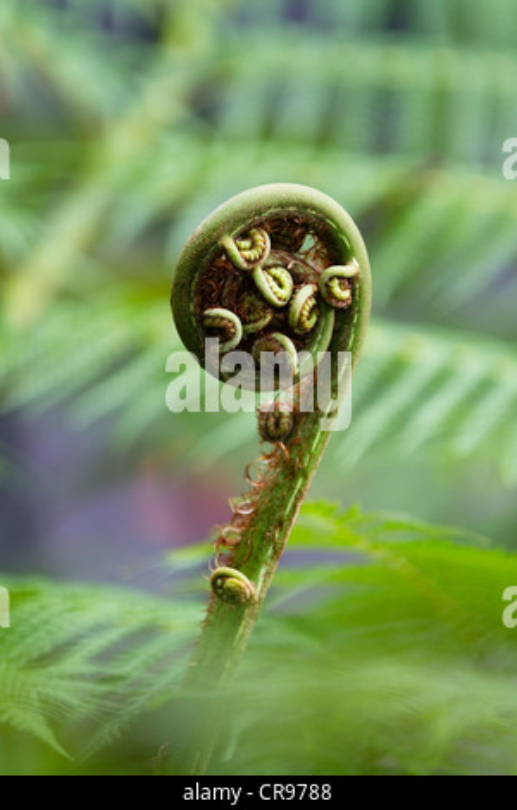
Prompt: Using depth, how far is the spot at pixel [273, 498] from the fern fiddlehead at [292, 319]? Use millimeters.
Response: Just about 39 mm.

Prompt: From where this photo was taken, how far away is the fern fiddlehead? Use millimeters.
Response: Roughly 373 mm.

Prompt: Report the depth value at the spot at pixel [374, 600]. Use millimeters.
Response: It's 473 mm away.

